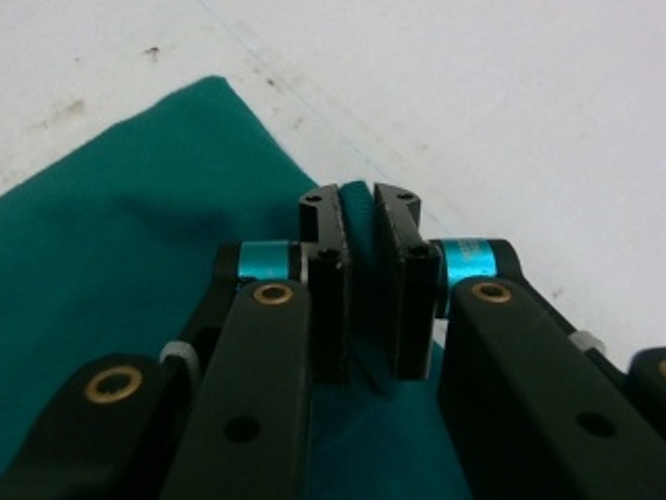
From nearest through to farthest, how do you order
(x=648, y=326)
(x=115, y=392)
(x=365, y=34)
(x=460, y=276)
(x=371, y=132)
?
1. (x=115, y=392)
2. (x=460, y=276)
3. (x=648, y=326)
4. (x=371, y=132)
5. (x=365, y=34)

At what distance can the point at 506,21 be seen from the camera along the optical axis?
0.22m

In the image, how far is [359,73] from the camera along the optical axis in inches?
8.43

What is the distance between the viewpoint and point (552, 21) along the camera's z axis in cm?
22.0

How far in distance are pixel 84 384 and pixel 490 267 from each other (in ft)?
0.24

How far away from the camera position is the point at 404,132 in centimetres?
19.3

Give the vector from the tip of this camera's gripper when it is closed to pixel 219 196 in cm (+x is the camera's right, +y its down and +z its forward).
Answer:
(-4.9, -2.7, 6.1)

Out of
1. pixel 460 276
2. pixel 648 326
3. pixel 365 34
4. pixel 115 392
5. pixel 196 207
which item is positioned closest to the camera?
pixel 115 392

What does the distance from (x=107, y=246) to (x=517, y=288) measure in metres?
0.15

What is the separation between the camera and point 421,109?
19.9cm

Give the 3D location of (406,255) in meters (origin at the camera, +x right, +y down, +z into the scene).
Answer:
(0.014, 0.001, 0.090)

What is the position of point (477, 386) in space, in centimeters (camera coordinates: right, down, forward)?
(2.2, 2.1, 7.0)

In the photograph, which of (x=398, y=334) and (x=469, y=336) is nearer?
(x=469, y=336)

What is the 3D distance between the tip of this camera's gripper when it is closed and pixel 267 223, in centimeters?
6.6

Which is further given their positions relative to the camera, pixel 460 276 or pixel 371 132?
pixel 371 132

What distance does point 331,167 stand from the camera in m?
0.19

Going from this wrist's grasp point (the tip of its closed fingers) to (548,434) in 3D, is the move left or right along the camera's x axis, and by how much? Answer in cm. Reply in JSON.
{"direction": "right", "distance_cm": 1.8}

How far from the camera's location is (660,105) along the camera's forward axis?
0.19 metres

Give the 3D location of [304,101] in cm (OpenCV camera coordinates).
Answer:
(-1.3, -6.9, 20.8)

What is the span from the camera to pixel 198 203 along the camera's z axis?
17.2cm

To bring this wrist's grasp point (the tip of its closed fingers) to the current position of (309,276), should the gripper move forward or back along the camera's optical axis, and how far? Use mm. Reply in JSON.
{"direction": "back", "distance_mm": 21}

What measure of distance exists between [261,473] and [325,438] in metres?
0.07

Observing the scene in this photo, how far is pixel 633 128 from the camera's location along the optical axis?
0.600 ft

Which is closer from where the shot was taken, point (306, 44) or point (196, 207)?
point (196, 207)

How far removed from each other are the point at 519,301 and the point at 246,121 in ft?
0.49

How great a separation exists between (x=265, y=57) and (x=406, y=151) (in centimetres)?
9.5

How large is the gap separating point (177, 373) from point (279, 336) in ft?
0.05
